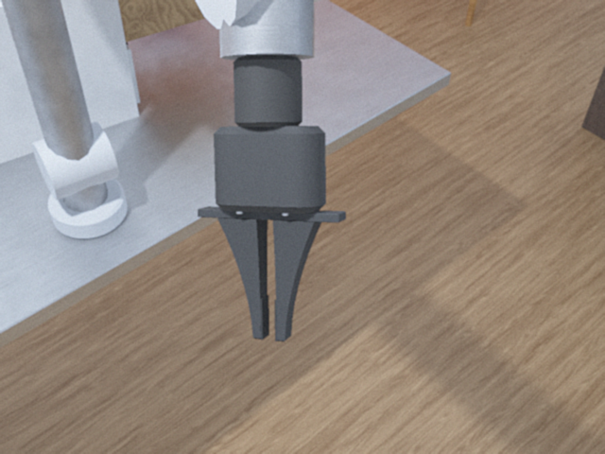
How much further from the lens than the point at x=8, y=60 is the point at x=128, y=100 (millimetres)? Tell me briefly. 158 millimetres behind.
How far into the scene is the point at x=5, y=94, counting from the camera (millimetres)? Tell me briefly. Somewhere near 1080 millimetres.
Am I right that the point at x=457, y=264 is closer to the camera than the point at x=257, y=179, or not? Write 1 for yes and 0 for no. 0
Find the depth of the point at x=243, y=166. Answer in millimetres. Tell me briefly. The camera is 492 millimetres from the point at x=243, y=166.
